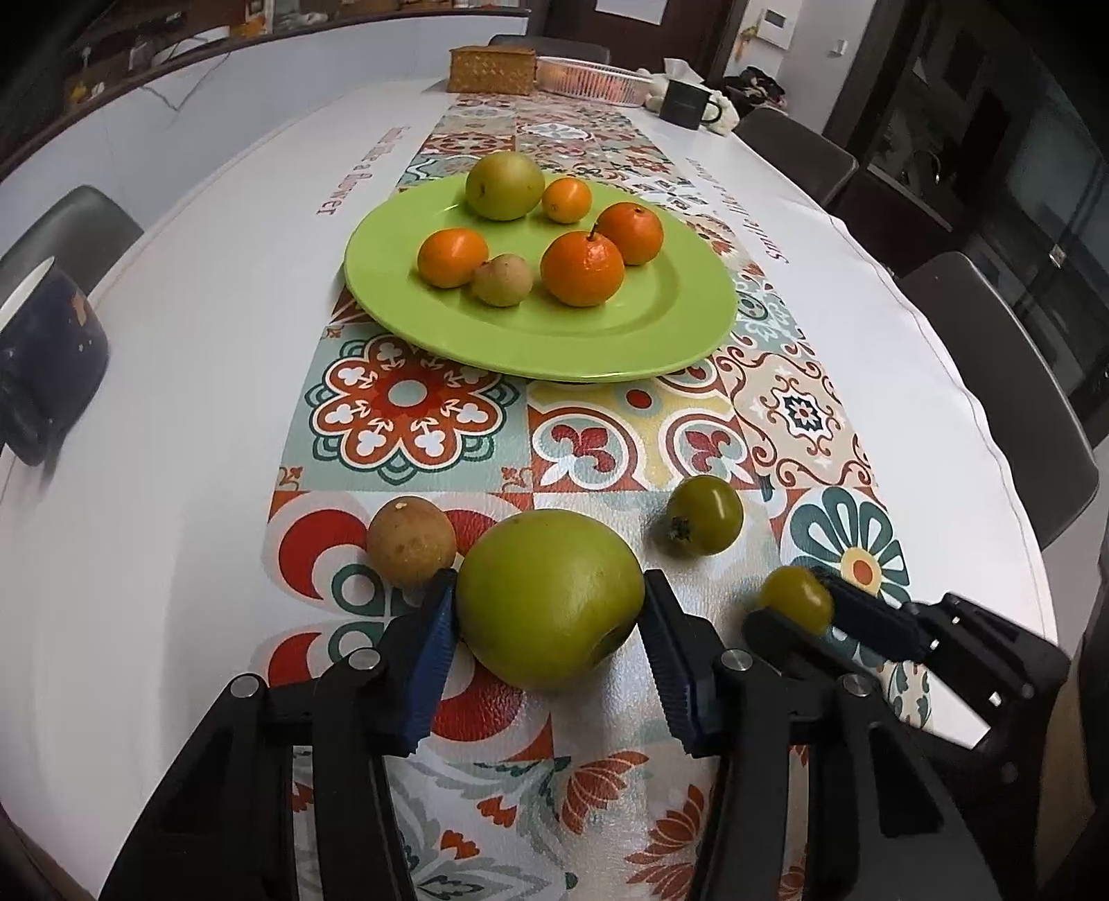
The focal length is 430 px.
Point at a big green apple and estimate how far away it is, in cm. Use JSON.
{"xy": [549, 598], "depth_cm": 8.9}
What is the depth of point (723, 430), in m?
0.182
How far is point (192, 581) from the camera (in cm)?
11.2
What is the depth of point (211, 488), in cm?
13.1
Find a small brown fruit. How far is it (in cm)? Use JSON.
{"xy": [411, 543], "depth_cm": 11.2}
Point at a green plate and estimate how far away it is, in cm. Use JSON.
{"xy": [624, 340], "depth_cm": 17.9}
